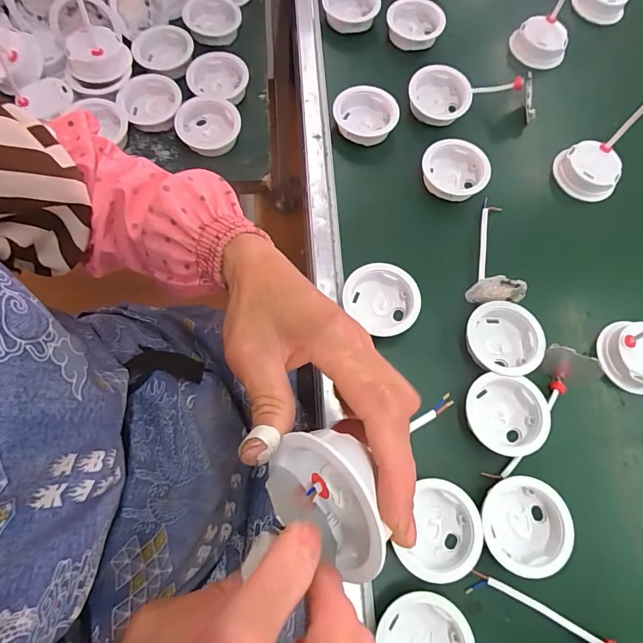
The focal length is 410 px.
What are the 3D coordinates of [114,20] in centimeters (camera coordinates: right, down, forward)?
(-24.6, -35.8, 48.7)

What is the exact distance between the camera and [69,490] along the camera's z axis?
0.855 feet

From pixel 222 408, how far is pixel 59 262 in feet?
0.740

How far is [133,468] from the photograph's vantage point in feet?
1.204

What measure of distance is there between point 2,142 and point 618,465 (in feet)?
1.747

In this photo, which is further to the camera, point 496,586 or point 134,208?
point 496,586

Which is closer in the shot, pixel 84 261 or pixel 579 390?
pixel 84 261

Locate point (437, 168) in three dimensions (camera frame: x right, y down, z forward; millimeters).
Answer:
(132, -173, 464)

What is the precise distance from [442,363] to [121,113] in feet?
1.483

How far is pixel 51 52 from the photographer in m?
0.482

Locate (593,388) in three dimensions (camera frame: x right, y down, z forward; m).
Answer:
(0.261, 0.065, 0.393)

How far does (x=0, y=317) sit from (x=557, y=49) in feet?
2.179

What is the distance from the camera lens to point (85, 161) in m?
0.306

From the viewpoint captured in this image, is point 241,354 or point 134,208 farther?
point 134,208

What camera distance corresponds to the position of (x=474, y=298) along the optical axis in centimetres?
40.4

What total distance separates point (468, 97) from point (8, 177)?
18.23 inches

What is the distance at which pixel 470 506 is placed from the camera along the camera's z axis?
333 millimetres

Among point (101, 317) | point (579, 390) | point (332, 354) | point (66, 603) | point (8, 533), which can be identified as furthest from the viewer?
point (101, 317)

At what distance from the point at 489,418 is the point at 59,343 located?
1.141 feet

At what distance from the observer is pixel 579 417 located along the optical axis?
385 mm

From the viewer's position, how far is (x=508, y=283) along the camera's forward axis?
379 millimetres

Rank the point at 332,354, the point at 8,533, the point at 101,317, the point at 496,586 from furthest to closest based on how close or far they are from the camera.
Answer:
the point at 101,317
the point at 496,586
the point at 8,533
the point at 332,354

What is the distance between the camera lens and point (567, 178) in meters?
0.476
